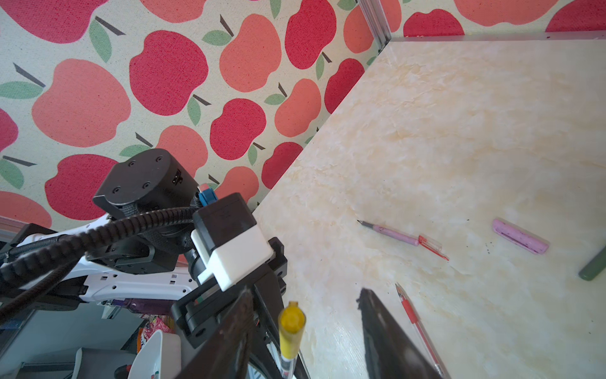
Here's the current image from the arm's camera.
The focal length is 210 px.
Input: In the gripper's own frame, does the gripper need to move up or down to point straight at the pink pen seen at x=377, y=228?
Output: Go down.
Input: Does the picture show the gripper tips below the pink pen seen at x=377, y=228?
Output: Yes.
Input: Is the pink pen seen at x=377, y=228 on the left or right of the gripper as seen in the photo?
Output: From what I can see, right.
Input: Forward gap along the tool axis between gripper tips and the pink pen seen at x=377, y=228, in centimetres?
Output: 26.7 centimetres forward.
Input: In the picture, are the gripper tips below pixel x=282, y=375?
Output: No.
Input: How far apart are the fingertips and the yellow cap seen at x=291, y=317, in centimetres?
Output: 0.8 centimetres away.
